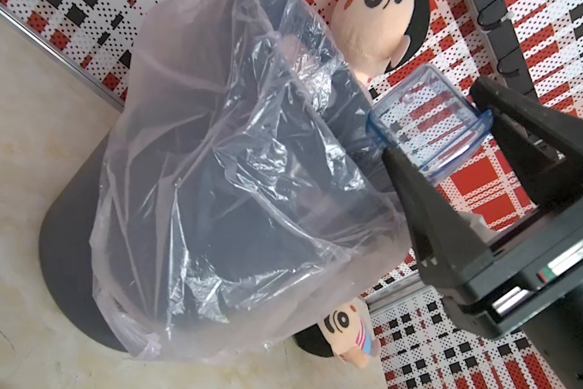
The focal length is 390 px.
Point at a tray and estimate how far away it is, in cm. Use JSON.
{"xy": [426, 122], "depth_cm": 22.2}
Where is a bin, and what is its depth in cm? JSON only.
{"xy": [216, 175], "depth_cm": 19.7}
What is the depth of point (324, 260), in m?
0.214
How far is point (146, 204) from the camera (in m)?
0.222
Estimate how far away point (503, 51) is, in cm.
52.7
